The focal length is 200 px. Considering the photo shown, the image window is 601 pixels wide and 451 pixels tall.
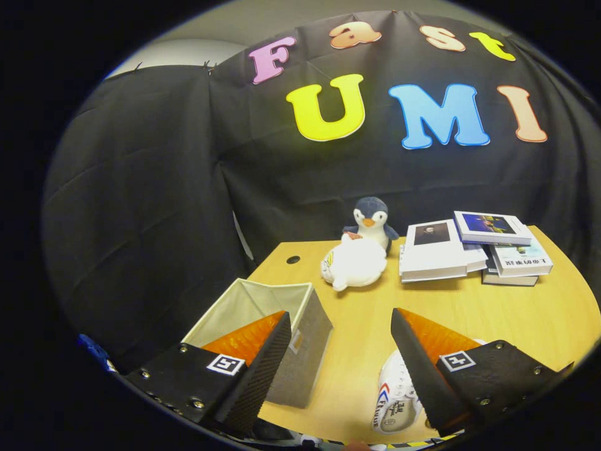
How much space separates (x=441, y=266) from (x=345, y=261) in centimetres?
24.3

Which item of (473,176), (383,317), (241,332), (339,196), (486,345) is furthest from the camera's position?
(339,196)

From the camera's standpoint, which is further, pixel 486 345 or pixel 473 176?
pixel 473 176

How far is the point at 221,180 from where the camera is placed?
41.68 inches

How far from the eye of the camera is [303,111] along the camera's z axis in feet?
2.399

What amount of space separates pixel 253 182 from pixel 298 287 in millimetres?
779

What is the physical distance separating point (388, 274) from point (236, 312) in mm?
424

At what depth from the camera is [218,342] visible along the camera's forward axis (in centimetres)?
9.3

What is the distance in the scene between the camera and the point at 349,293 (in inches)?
20.56

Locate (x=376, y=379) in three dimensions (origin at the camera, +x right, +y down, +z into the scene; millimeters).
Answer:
(124, 334, 261)

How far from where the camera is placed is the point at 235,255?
1.131 m

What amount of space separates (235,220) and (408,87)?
3.707ft

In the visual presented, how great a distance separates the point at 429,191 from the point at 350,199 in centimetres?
32.1

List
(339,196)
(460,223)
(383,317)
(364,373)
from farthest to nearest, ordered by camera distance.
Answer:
(339,196)
(460,223)
(383,317)
(364,373)

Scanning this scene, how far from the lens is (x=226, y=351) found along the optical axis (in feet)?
0.276

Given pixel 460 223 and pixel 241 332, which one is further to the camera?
pixel 460 223

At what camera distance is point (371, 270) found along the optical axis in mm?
491

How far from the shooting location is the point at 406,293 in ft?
1.453

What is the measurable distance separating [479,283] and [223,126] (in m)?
1.305

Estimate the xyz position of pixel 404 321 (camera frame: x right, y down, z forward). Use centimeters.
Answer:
(6.5, 7.2, 10.7)

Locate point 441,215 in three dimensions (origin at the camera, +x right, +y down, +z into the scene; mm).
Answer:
(546, -50, 667)

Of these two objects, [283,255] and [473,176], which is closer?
[473,176]

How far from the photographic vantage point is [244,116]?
2.806 ft
